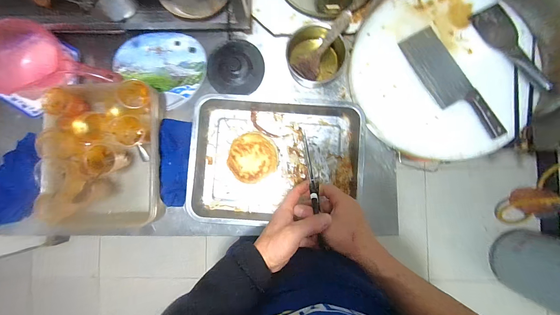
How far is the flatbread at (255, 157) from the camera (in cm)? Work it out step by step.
Edges: (226, 160), (278, 160)
Actual size across the view ~ 12.2 cm
Apparent size = 278 - 226 = 52 px
Focal length ~ 250 px
Depth = focal length * actual size / apparent size = 250 * 12.2 / 52 = 58.7 cm
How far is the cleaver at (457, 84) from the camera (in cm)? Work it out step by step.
Edges: (414, 33), (493, 138)
Actual size across the view ~ 29.4 cm
Apparent size = sqrt((493 - 414)**2 + (138 - 33)**2) = 131 px
Depth = focal length * actual size / apparent size = 250 * 29.4 / 131 = 56.1 cm
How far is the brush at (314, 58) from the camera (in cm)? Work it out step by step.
Edges: (352, 15), (296, 72)
Actual size across the view ~ 18.4 cm
Apparent size = sqrt((352 - 296)**2 + (72 - 15)**2) = 80 px
Depth = focal length * actual size / apparent size = 250 * 18.4 / 80 = 57.5 cm
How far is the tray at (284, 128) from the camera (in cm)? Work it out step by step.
Edges: (188, 159), (364, 159)
Actual size across the view ~ 41.2 cm
Apparent size = 364 - 188 = 176 px
Depth = focal length * actual size / apparent size = 250 * 41.2 / 176 = 58.5 cm
